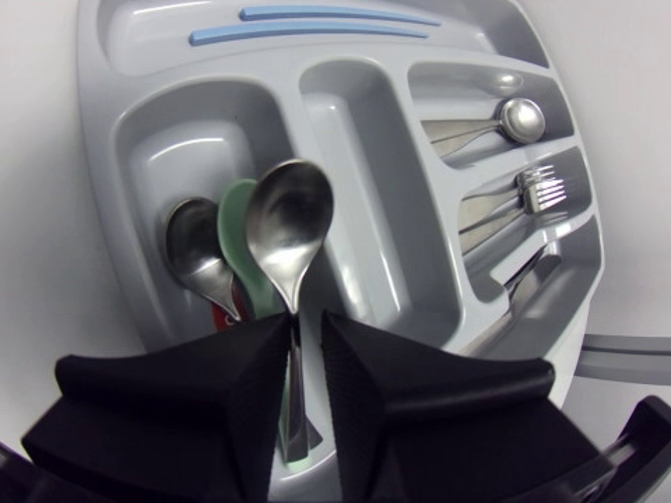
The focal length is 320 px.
<question>depth of point (88,127)</question>
<answer>0.074 m</answer>
<question>Does the camera see point (122,78) from a shorter distance than point (242,159)? Yes or no?</question>
<answer>yes</answer>
<question>From where this photo was taken, how far away is point (492,316)?</question>
<answer>0.139 m</answer>
<question>depth from camera for point (496,21)</question>
<answer>0.224 m</answer>
<question>At what distance from the camera does point (210,285) appear?</question>
<answer>0.113 m</answer>
<question>Find the distance between point (503,13) and the camera.</question>
<answer>0.211 m</answer>
